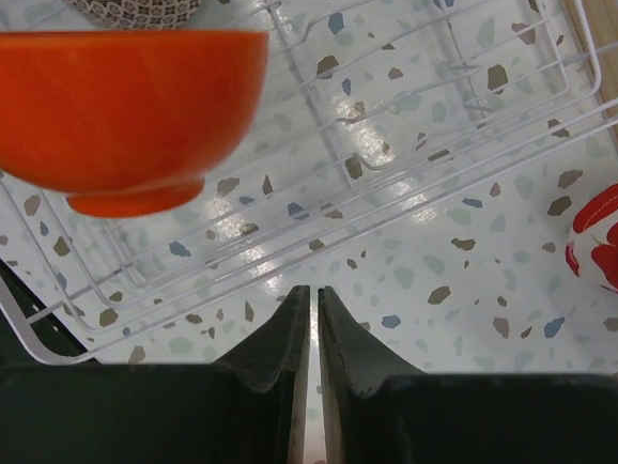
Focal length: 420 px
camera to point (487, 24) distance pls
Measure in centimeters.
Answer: 31.4 centimeters
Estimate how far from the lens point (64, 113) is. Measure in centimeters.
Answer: 11.0 centimeters
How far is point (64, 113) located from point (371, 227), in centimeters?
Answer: 25.9 centimeters
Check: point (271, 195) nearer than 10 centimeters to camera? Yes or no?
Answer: no
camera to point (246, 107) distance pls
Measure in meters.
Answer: 0.143 meters
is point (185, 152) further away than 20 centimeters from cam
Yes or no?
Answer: no
